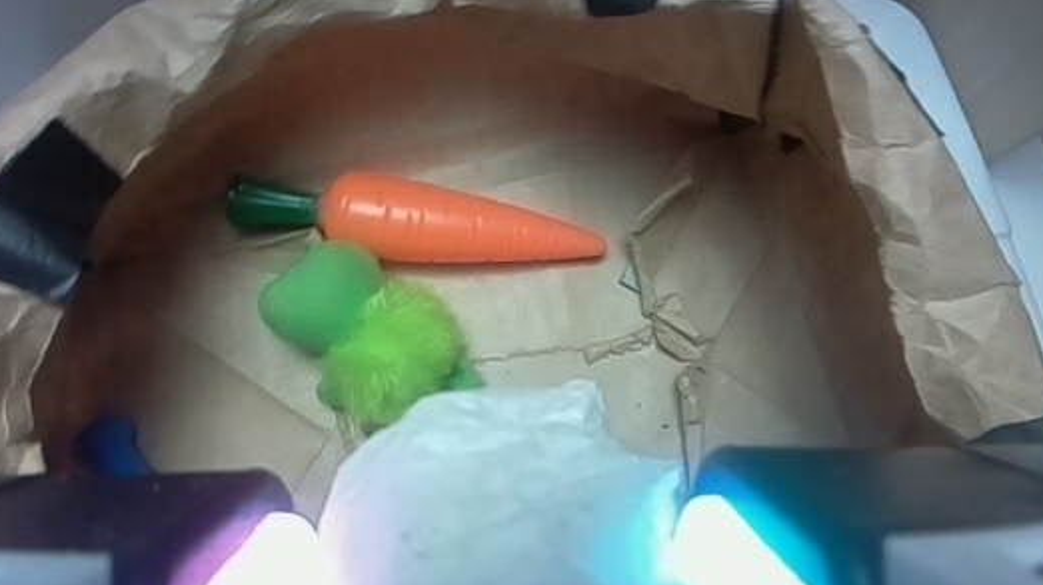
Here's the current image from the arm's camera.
[INFO] the orange carrot at (456, 218) physical width: 28 mm
[INFO] the orange carrot at (456, 218) distance from viewpoint: 247 mm
[INFO] real distance the fuzzy green toy at (392, 352) to the orange carrot at (456, 218): 58 mm
[INFO] the orange carrot at (456, 218) major axis length: 104 mm
